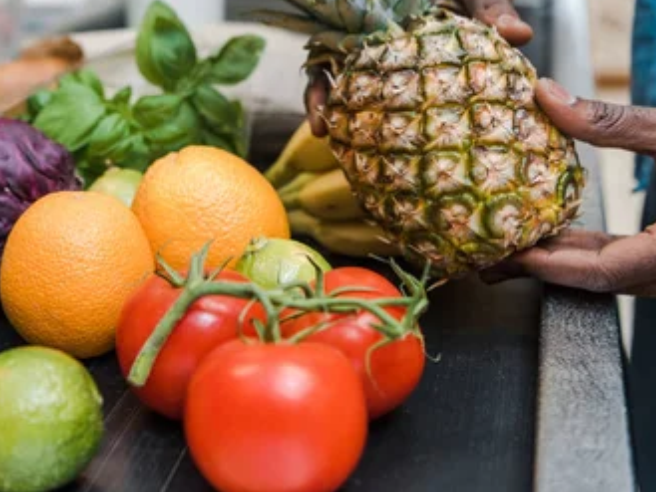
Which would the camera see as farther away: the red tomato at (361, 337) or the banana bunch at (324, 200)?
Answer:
The banana bunch.
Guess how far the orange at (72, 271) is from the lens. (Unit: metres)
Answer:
0.894 metres.
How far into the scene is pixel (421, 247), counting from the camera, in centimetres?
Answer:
96.0 centimetres.
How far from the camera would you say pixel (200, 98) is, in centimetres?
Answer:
112.8 centimetres.
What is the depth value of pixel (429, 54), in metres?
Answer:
0.961 metres.
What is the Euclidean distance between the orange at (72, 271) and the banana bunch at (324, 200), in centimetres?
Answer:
23.2 centimetres.
